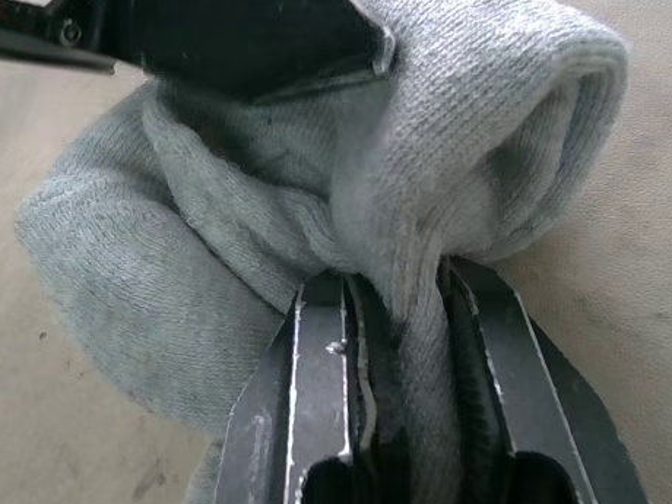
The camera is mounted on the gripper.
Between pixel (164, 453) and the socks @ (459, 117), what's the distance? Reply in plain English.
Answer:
That's roughly 8.8 centimeters.
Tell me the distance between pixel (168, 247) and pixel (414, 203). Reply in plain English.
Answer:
~4.7 centimeters
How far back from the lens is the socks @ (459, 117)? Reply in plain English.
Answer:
I'd say 6.8 centimeters.
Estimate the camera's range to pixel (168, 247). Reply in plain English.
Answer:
9.9 centimeters from the camera.
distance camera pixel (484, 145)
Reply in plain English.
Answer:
Looks like 7.0 centimeters.
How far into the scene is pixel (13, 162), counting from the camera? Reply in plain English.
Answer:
Roughly 18.2 centimeters from the viewpoint.
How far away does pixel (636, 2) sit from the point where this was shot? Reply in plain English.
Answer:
Estimated at 10.8 centimeters.
